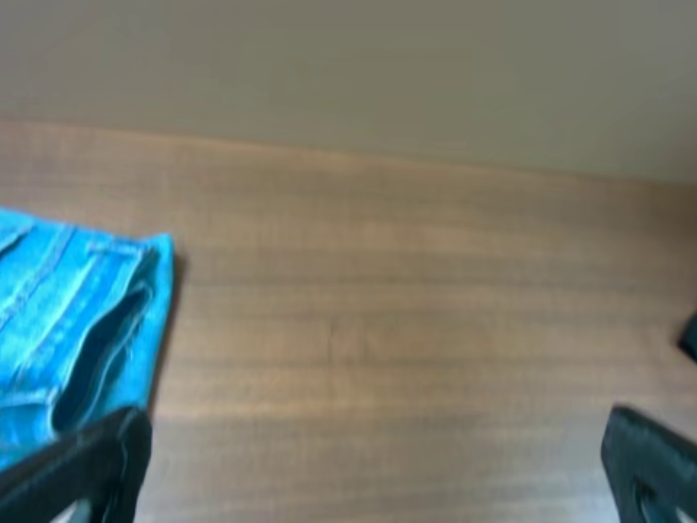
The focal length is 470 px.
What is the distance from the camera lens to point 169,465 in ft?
1.221

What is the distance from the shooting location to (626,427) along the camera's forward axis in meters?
0.084

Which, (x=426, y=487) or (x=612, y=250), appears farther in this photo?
(x=612, y=250)

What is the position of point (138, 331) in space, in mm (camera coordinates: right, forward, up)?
(-178, 413, -60)

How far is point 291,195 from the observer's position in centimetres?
57.9

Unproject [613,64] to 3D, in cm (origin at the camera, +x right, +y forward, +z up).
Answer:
(33.8, 57.5, 25.1)

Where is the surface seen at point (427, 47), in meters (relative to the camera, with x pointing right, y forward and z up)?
(0.094, 0.547, 0.252)

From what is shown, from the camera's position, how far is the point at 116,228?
507mm

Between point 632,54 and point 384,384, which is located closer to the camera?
point 384,384

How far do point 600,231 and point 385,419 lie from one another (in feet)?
1.399

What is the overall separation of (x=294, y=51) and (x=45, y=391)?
419 mm

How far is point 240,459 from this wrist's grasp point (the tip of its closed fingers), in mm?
327

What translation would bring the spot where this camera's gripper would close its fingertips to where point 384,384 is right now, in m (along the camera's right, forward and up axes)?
(0.028, 0.347, -0.082)

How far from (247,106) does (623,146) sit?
0.549 m

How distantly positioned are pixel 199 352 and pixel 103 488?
0.366 m

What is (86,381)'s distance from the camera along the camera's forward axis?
358 mm

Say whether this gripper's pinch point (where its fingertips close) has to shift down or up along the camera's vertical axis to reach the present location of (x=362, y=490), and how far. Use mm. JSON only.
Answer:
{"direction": "down", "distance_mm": 152}

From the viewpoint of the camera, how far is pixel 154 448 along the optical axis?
1.241ft

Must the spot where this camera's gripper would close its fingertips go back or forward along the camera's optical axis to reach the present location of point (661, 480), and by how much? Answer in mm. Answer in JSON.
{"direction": "back", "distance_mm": 22}

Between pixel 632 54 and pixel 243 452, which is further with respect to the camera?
pixel 632 54

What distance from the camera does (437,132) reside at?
64.6 cm

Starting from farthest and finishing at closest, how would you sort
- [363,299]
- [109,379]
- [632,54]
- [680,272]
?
[680,272] → [632,54] → [363,299] → [109,379]

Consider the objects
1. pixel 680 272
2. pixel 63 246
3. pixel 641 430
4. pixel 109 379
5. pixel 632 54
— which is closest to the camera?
pixel 641 430

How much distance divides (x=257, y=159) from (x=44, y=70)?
0.249 meters

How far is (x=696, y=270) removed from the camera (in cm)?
61.7

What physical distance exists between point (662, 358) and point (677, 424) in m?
0.080

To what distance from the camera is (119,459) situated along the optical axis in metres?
0.087
